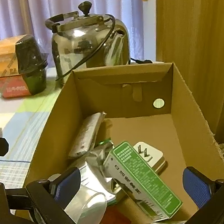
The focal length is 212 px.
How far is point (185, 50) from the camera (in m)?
0.709
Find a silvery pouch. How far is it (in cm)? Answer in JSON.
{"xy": [96, 161], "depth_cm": 26.5}
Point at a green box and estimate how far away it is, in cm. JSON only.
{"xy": [147, 185], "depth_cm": 25.5}
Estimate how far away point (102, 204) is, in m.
0.206
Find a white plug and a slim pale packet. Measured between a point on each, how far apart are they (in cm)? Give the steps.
White plug: at (152, 155), depth ≈ 35.1 cm
Slim pale packet: at (88, 134), depth ≈ 37.6 cm
Offset in the image plane ≈ 11.9 cm
Depth offset = 37.6 − 35.1 = 2.5 cm
Distance = √(offset in the image plane² + depth offset²) = √(11.9² + 2.5²) = 12.2 cm
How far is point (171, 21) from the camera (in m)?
0.646
